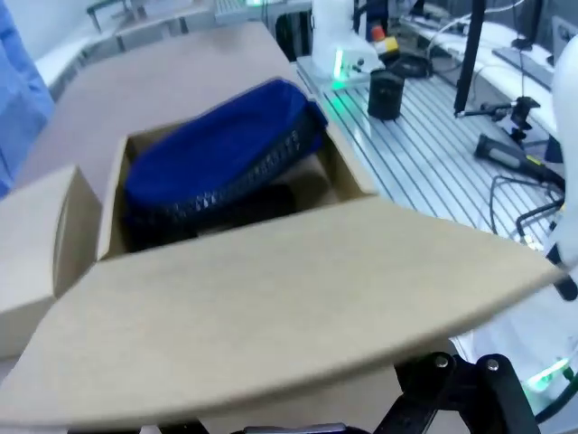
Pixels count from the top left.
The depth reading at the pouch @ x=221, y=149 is 307 mm.
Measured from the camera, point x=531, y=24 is 885 mm away.
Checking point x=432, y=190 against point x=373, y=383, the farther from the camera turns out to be point x=432, y=190.
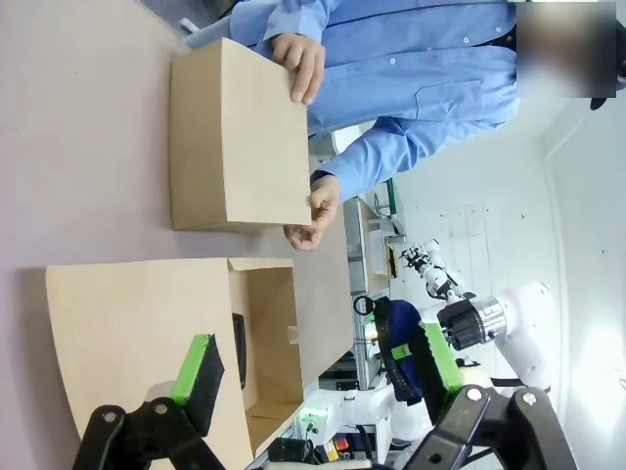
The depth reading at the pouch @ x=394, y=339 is 634 mm.
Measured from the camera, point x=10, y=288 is 204 mm away.
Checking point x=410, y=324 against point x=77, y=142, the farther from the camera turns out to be point x=410, y=324.
